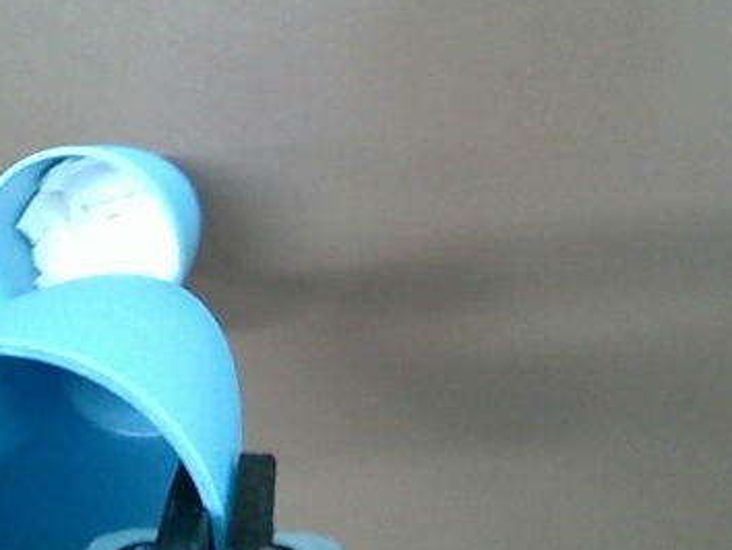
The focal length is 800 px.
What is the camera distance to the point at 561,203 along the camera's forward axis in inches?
15.51

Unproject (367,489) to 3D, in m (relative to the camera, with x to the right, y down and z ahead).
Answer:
(-0.001, 0.110, 0.425)

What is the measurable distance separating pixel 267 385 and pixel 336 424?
0.04 meters

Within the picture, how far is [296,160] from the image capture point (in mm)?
384

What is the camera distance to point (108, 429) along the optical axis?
23.8cm

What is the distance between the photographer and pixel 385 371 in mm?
410

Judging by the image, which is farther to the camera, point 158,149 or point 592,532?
point 592,532

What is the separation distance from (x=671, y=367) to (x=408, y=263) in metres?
0.14

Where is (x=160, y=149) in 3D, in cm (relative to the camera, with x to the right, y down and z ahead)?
(-10.1, -6.1, 38.1)

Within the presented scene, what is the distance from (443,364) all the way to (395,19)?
17.1cm

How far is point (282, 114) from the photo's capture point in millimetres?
379

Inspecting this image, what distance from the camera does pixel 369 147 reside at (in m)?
0.38

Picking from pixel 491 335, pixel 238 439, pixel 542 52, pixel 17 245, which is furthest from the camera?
pixel 491 335

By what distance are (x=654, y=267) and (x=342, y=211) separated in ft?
0.50

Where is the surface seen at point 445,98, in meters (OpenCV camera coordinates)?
(0.037, -0.084, 0.380)

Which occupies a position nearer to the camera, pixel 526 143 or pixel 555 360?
pixel 526 143

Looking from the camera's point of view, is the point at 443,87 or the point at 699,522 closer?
the point at 443,87

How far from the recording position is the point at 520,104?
38.2 centimetres

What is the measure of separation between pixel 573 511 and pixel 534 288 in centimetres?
12.0

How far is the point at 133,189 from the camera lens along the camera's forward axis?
0.33 meters

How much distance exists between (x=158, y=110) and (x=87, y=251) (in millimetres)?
87

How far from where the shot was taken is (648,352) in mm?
413

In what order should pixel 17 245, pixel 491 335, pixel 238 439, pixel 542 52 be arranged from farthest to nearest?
pixel 491 335 > pixel 542 52 > pixel 17 245 > pixel 238 439
